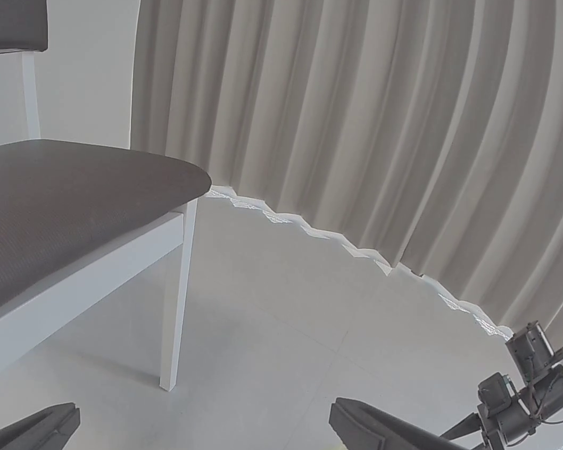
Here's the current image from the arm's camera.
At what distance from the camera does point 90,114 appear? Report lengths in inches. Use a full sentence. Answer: From the lens, point 90,114 is about 57 inches away.
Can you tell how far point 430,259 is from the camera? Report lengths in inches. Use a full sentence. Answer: The distance between the lens and point 430,259 is 50 inches.
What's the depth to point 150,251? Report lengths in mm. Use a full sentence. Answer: From the viewpoint of this photo, point 150,251 is 264 millimeters away.
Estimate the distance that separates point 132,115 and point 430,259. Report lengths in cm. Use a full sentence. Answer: The actual distance between point 132,115 and point 430,259 is close to 204 centimeters.
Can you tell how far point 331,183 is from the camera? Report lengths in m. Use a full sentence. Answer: Point 331,183 has a depth from the camera of 1.35 meters.
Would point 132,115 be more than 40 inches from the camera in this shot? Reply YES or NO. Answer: YES.
